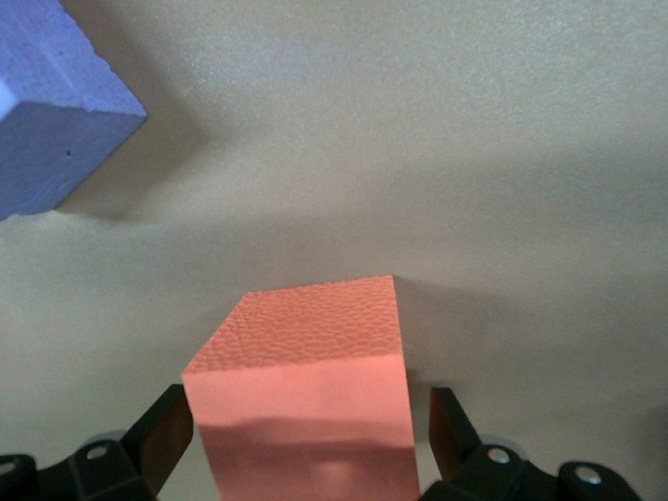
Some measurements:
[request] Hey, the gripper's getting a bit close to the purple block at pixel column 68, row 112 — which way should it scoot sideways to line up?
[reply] left
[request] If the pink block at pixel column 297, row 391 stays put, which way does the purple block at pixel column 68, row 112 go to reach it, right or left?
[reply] right
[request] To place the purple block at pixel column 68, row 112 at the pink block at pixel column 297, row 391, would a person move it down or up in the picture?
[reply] down
